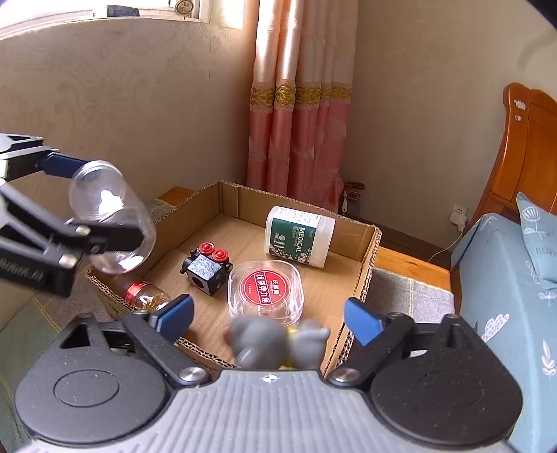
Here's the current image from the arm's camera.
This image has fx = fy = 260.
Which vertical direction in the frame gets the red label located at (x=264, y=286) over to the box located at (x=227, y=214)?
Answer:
up
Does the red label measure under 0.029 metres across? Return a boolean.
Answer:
false
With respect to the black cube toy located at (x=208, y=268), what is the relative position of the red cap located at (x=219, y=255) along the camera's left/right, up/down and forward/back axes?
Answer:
right 0.011 metres, up 0.013 metres, forward 0.015 metres
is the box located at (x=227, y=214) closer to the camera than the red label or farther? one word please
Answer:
farther
